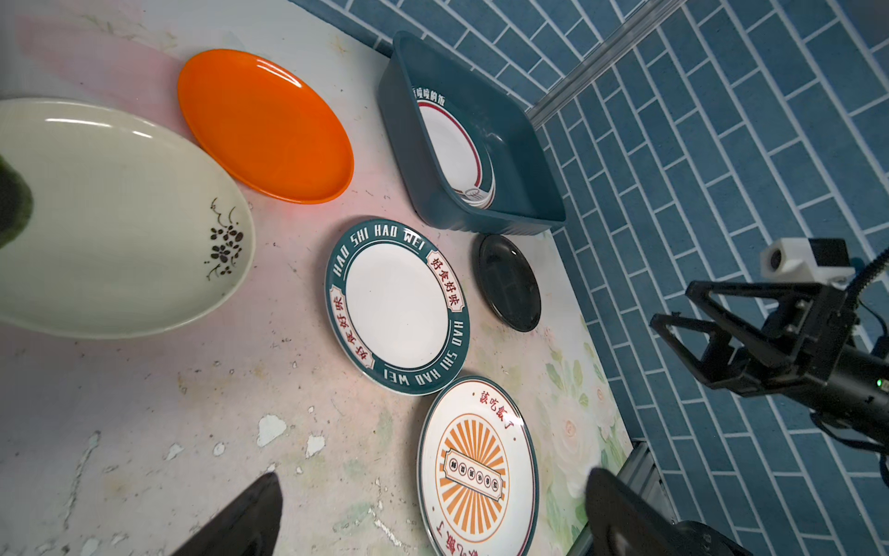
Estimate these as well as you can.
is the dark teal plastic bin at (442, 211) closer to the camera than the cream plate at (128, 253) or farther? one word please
Farther
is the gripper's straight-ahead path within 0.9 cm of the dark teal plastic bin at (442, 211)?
No
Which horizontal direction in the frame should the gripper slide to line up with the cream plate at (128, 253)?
Left
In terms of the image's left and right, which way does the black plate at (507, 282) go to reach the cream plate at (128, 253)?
Left
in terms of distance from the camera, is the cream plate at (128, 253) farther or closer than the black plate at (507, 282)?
Closer
